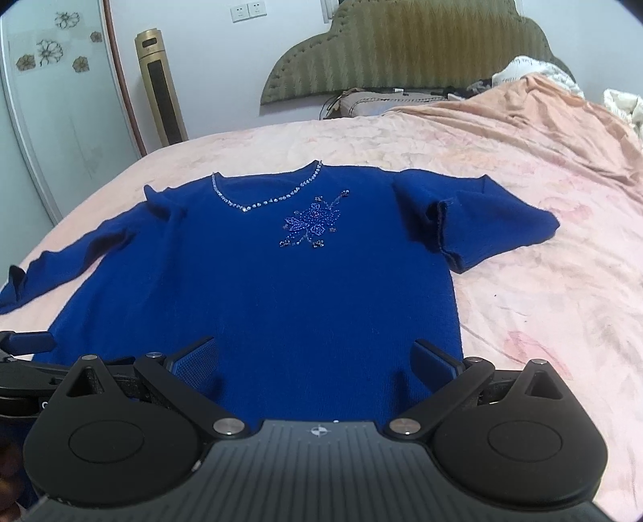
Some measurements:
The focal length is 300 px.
**Question:** Camera-to-pink bedspread at (562, 177) range?
**Answer:** Roughly 13.0 inches from the viewpoint.

**Question:** For this image, determine the depth of the green padded headboard at (402, 43).
**Answer:** I'd estimate 45.2 inches.

**Question:** Estimate how far from the lens pixel (468, 69) is.
**Answer:** The camera is 47.8 inches from pixel (468, 69).

**Question:** Tell me the distance from the camera to pixel (144, 221).
**Answer:** Estimated at 15.3 inches.

